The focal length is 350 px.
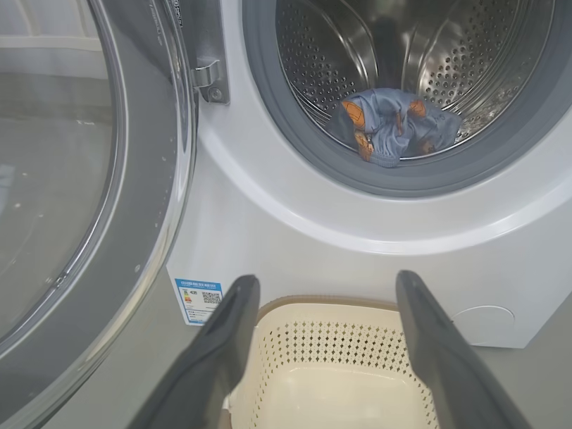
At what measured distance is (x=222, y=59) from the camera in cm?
31.3

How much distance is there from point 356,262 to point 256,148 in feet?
0.602

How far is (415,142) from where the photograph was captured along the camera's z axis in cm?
41.2

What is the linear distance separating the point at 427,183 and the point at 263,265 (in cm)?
22.4

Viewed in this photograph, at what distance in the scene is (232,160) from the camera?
37.3 centimetres

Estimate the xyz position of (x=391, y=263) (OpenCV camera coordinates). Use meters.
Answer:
(0.132, 0.062, 0.417)

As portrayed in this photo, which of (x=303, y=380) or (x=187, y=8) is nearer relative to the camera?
(x=187, y=8)

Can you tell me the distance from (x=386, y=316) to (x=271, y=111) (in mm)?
298

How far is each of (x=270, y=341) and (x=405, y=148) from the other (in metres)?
0.304

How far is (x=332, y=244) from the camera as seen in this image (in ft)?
1.347

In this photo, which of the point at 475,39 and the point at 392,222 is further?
the point at 475,39

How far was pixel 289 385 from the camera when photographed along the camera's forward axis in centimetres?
48.2

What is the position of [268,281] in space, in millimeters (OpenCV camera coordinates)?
(-21, 88, 462)

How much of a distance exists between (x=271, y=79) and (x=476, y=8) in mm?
434

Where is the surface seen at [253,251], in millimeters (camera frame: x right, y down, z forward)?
(-37, 45, 432)

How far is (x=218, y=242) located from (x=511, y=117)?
14.36 inches

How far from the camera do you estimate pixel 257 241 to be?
0.421m

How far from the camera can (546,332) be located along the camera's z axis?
0.536 meters

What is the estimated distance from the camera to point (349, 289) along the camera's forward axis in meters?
0.452

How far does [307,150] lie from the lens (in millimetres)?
363

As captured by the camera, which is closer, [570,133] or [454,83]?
[570,133]

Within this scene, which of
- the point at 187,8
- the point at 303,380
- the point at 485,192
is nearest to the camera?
the point at 187,8

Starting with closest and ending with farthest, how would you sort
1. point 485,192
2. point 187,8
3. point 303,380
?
1. point 187,8
2. point 485,192
3. point 303,380
